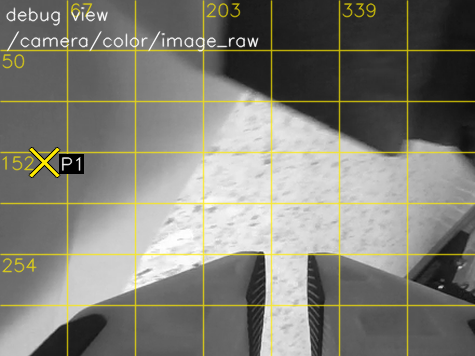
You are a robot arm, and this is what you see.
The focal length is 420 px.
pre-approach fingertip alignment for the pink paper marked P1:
left by 2.0 in, up by 1.0 in
